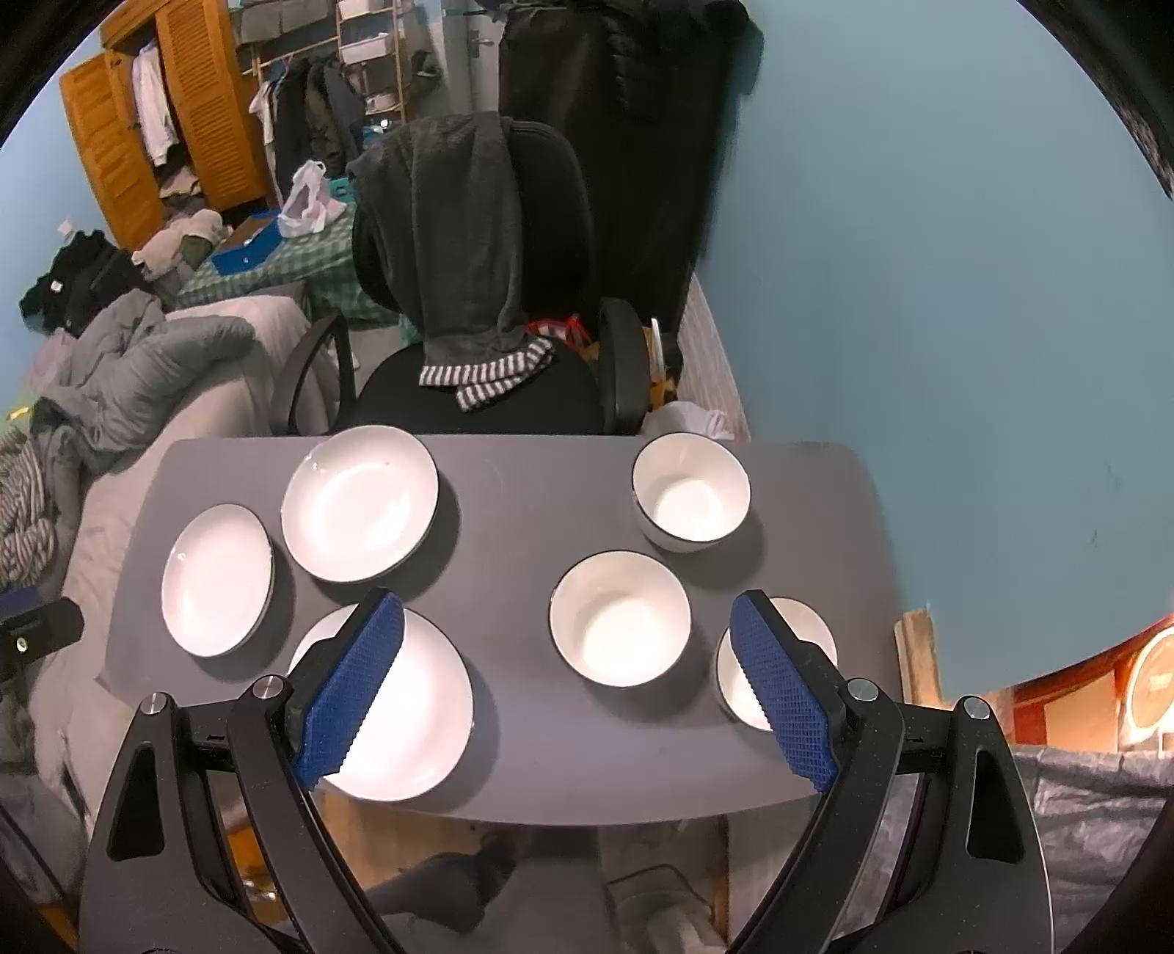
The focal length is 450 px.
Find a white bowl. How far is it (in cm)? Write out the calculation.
Pixel: (621, 617)
Opposite edges: (549, 618), (690, 618)
Size in the image = 690 - 549 = 141 px
Real size ≈ 10.3 cm
Depth = focal length × real size / size in the image = 450 × 10.3 / 141 = 32.9 cm
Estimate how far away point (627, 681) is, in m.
0.29
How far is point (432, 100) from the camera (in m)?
1.49
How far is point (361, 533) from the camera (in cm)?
38.4
